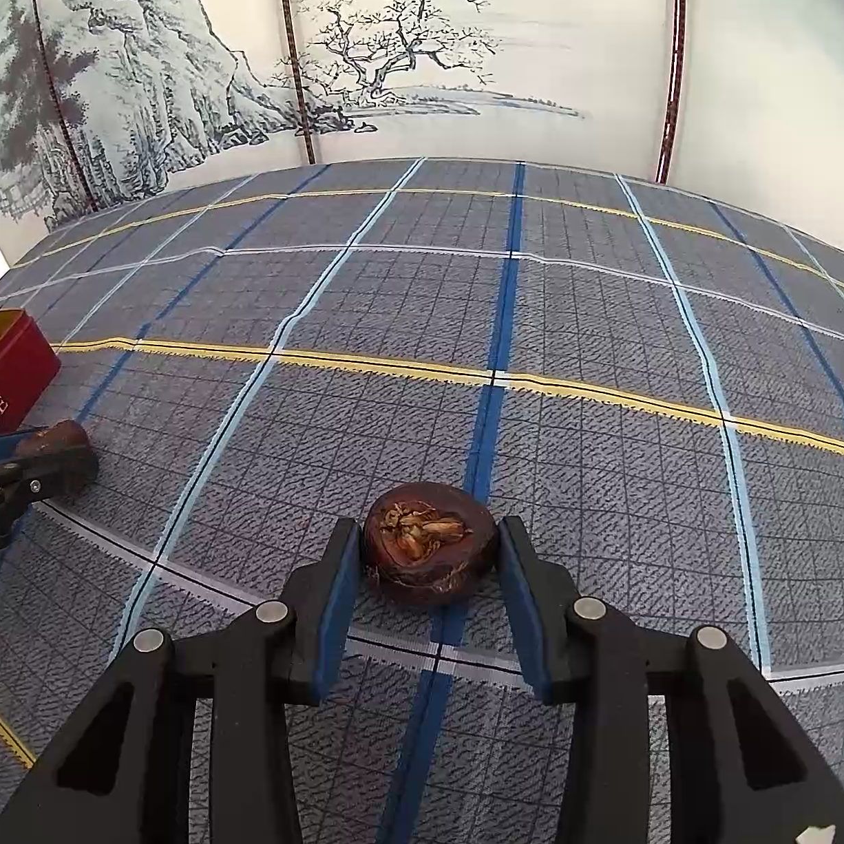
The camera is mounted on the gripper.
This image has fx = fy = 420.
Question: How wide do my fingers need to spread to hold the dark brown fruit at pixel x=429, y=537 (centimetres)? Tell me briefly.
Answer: To grasp the dark brown fruit at pixel x=429, y=537, the gripper must open about 3.5 centimetres.

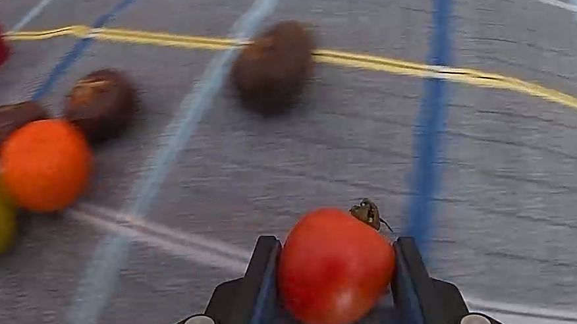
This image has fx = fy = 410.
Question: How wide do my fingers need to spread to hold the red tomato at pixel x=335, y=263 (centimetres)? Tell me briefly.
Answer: To grasp the red tomato at pixel x=335, y=263, the gripper must open about 2.9 centimetres.

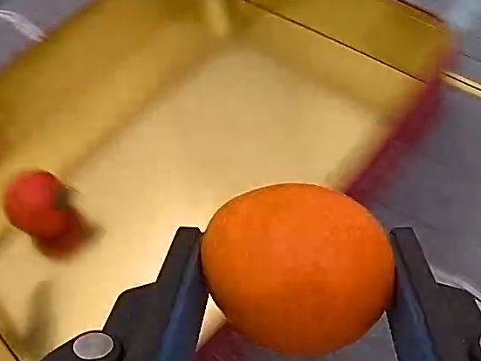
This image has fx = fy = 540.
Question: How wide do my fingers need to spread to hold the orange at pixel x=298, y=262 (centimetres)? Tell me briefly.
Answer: To grasp the orange at pixel x=298, y=262, the gripper must open about 3.7 centimetres.

